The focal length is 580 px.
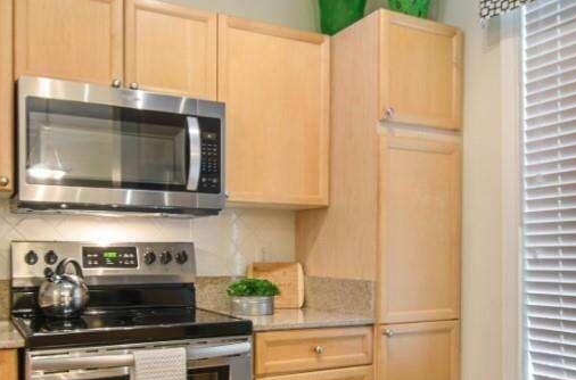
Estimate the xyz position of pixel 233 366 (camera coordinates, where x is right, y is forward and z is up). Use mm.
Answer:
(-204, 2102, -667)

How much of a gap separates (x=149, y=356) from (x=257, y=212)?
3.83ft

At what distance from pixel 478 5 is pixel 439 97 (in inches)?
16.8

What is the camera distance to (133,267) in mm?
2535

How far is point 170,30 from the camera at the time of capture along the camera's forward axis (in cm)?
248

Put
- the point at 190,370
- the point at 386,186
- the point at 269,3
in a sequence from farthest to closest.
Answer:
the point at 269,3
the point at 386,186
the point at 190,370

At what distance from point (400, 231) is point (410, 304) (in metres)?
0.32

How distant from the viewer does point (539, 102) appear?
241cm

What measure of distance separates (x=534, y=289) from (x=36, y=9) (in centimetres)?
223

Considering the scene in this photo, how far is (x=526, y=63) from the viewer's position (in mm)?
2486

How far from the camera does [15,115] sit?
2.14m

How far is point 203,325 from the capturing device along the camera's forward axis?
2046mm

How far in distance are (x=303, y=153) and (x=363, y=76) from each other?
43cm

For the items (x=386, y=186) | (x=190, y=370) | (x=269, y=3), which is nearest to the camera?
(x=190, y=370)

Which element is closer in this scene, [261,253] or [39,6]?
[39,6]

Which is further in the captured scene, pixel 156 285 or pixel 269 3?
pixel 269 3

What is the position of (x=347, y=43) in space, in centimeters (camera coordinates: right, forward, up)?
(27, 276, 67)

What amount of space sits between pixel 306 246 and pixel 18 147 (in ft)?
4.73

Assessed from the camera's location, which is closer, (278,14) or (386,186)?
(386,186)

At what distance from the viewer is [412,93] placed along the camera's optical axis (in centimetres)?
261

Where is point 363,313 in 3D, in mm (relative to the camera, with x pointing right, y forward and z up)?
(325, 2466, -537)

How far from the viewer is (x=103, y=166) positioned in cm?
222

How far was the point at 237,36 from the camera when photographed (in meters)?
2.64
